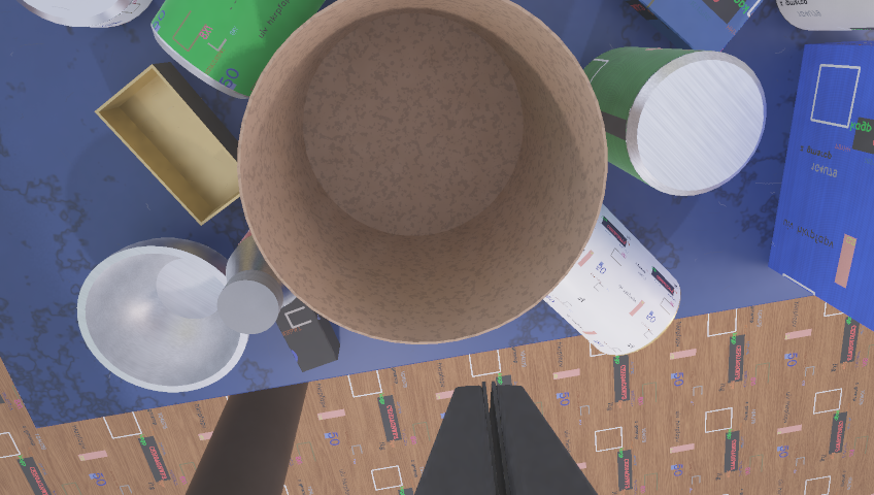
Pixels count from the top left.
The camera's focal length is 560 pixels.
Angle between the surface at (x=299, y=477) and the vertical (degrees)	90
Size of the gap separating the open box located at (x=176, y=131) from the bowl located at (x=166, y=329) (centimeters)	1.2
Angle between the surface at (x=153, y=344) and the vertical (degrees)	28
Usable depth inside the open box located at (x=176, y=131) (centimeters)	2.8
